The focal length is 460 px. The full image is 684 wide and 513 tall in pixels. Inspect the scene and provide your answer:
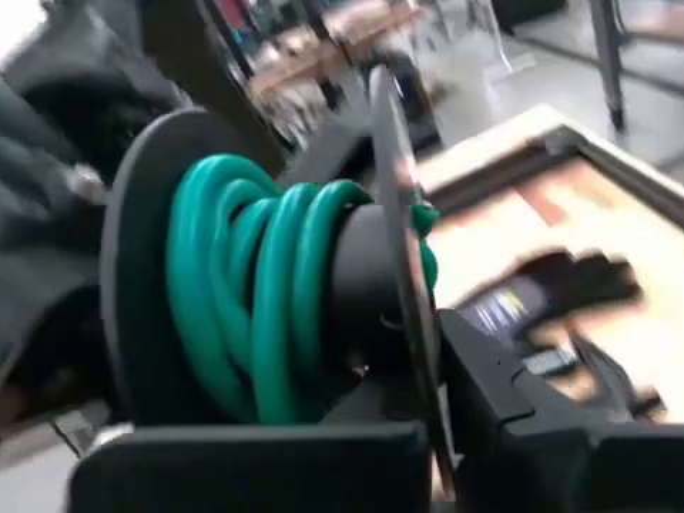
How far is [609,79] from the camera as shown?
73.90 inches

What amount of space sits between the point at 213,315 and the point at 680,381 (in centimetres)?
39.6

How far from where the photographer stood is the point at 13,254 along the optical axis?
0.11m

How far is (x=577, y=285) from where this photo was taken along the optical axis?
0.45 m

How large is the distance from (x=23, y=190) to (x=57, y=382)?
7.1cm

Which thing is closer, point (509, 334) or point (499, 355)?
point (499, 355)

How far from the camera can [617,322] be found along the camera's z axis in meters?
0.41

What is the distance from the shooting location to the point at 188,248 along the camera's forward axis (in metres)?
0.09

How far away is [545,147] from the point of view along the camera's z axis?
2.288 feet

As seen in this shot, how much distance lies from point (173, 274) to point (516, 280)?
0.48 meters

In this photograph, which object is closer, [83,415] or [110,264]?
[110,264]

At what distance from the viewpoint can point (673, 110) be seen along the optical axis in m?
2.06

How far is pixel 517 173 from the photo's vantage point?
677 millimetres

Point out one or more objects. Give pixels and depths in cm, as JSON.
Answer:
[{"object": "green coils", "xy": [251, 285], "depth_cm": 9.2}]

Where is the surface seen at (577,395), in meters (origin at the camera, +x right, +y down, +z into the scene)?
(0.200, 0.118, 0.371)

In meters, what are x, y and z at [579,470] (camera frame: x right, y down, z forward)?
(0.021, 0.019, 0.039)

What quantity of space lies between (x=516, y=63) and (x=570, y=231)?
3411 millimetres

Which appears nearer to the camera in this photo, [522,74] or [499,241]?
[499,241]
